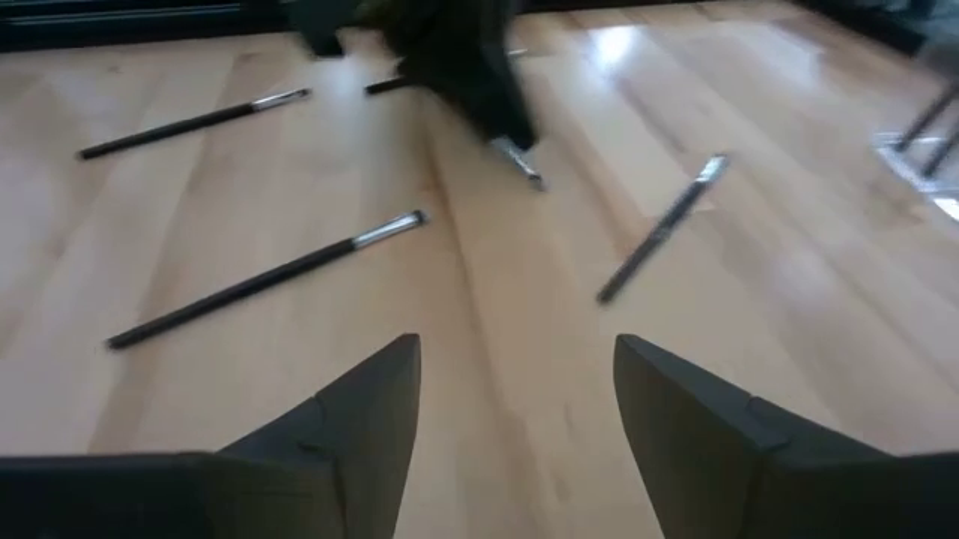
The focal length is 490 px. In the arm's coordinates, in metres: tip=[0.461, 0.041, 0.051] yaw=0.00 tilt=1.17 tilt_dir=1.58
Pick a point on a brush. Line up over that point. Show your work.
Brush: at (270, 277)
Going straight down, the gripper lands at: (511, 476)
Offset right in the picture ≈ -0.100 m
Offset up in the picture ≈ 0.085 m
Picture right, in the arm's axes = (cos(yaw), sin(yaw)) = (cos(0.00), sin(0.00)) = (1.000, 0.000)
Picture up, in the arm's axes = (-sin(yaw), cos(yaw)) = (0.000, 1.000)
Move = offset right × picture right + offset up × picture up = -0.100 × (1.000, 0.000) + 0.085 × (0.000, 1.000) = (-0.100, 0.085) m
New position = tip + move = (0.461, 0.041) + (-0.100, 0.085) = (0.361, 0.126) m
Distance to move = √((-0.100)² + 0.085²) = 0.131 m
Lined up before the move (within 0.02 m)? 0.131 ≥ 0.02, so no
